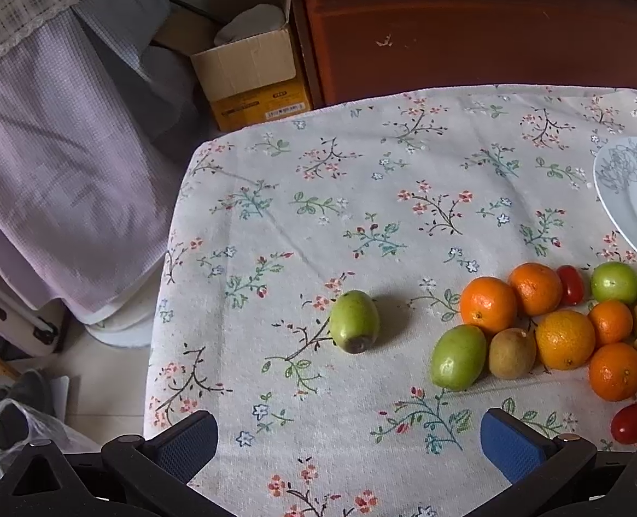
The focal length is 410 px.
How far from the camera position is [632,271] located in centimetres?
19.5

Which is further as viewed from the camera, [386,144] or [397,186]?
[386,144]

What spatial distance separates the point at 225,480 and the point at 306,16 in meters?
0.364

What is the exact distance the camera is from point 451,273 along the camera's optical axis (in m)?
0.248

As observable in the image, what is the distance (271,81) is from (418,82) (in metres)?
0.198

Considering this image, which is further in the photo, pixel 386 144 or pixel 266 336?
pixel 386 144

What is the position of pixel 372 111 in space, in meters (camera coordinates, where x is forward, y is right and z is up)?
(0.372, 0.049, 0.142)

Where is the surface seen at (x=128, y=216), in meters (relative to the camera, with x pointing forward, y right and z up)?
(0.506, -0.254, 0.063)

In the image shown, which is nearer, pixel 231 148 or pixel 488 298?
pixel 488 298

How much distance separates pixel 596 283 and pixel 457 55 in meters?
0.256

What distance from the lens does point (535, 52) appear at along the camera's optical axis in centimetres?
33.2

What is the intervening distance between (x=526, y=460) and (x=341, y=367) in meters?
0.137

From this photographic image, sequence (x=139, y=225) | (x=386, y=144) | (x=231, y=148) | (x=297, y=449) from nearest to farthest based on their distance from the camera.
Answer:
1. (x=297, y=449)
2. (x=386, y=144)
3. (x=231, y=148)
4. (x=139, y=225)

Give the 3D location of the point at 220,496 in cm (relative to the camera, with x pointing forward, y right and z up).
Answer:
(18.2, -5.4, -12.1)

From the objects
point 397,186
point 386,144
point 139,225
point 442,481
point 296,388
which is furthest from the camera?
point 139,225

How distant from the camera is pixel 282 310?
0.254 m

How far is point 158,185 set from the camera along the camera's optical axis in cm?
49.3

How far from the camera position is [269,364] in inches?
9.06

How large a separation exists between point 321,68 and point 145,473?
1.215ft

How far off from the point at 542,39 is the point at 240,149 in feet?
1.036

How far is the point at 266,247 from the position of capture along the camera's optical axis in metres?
0.293

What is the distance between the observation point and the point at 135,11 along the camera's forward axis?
0.408 metres

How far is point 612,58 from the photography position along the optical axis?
320 mm
